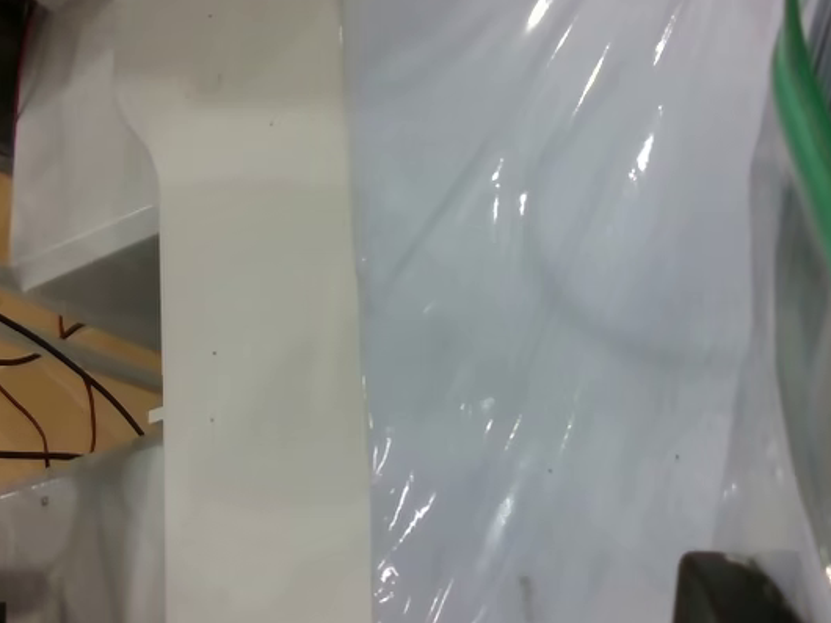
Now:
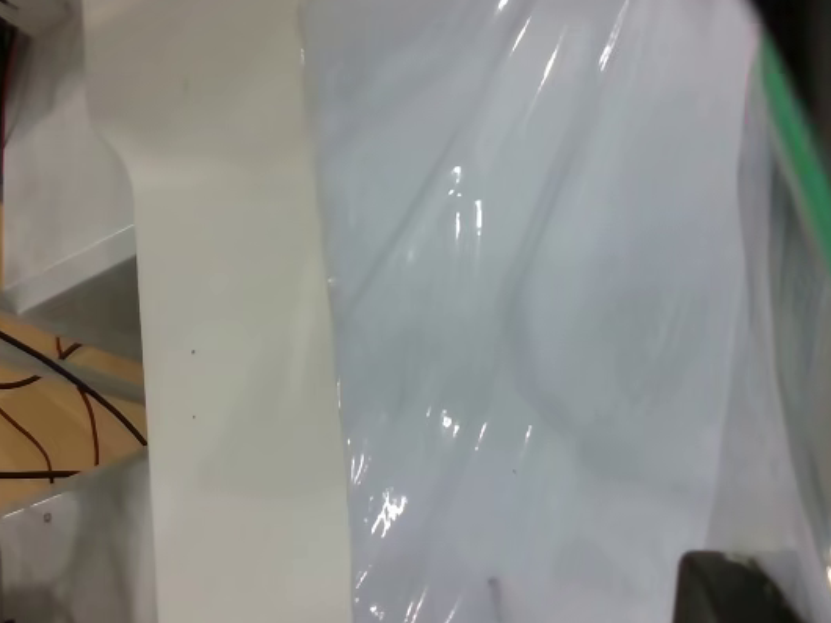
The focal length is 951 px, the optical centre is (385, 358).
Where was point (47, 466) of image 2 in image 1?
[44, 447]
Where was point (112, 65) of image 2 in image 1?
[142, 51]
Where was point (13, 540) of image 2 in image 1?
[8, 521]
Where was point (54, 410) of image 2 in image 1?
[51, 387]
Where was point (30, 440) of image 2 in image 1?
[27, 417]
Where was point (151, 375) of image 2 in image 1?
[168, 374]
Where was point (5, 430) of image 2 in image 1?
[1, 405]
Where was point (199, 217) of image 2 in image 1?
[226, 214]
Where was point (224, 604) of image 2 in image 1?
[235, 615]
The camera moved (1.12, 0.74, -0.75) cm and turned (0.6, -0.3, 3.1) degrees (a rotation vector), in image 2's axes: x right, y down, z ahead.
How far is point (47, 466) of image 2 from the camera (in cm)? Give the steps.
In image 1: (44, 447)
Lens distortion: small
Without the rotation = (44, 447) rotated by (-0.6, 0.3, -3.1) degrees = (55, 475)
Shift in y = 475 - 466 = 9 px, too small to triangulate
Estimated depth ~ 141.9 cm
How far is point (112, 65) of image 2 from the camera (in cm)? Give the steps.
In image 1: (142, 51)
Lens distortion: small
Without the rotation = (142, 51) rotated by (-0.6, 0.3, -3.1) degrees = (132, 76)
Shift in x = 132 - 112 = 20 px
Pixels from centre = 132 - 385 = -253 px
Depth = (focal length * move right - pixels from centre * move ahead) / shift = (951 * 1.12 - (-253) * (-0.75)) / 20 = (1065.12 - 189.75) / 20 = 875.37 / 20 = 43.8 cm
